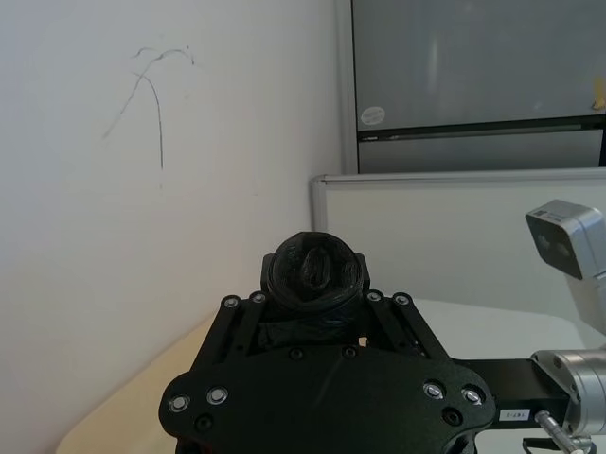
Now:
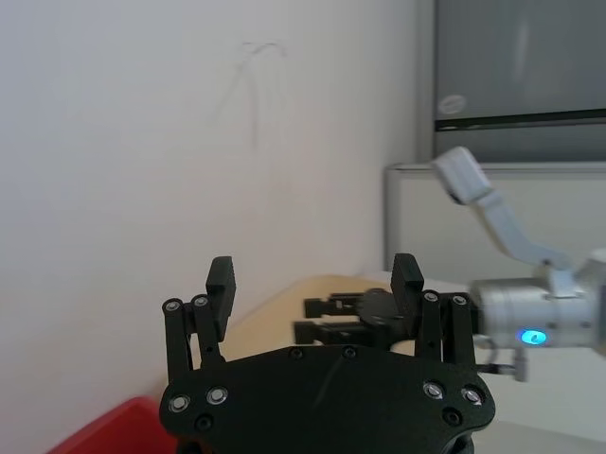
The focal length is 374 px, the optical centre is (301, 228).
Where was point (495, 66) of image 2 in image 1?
[411, 80]
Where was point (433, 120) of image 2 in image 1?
[356, 131]
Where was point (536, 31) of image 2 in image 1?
[444, 48]
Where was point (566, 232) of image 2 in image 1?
[482, 237]
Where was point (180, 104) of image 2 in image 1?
[64, 117]
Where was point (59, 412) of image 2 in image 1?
out of view
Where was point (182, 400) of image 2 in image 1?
on the gripper
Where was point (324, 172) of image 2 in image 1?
[245, 187]
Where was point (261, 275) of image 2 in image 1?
[180, 303]
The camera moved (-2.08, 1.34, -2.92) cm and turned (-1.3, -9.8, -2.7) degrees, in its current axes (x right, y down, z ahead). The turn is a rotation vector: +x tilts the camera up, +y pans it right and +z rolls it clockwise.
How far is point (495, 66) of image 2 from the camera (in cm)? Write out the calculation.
In image 1: (411, 80)
Lens distortion: small
Corrected for the turn = (411, 80) rotated by (1.3, 9.8, 2.7) degrees = (494, 66)
Parallax in x = 494 - 495 = -1 px, too small to triangulate
Estimated depth ≈ 84.3 cm
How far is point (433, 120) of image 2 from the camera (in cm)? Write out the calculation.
In image 1: (356, 131)
Lens distortion: small
Corrected for the turn = (356, 131) rotated by (1.3, 9.8, 2.7) degrees = (429, 122)
Parallax in x = 429 - 433 = -4 px, too small to triangulate
Estimated depth ≈ 94.9 cm
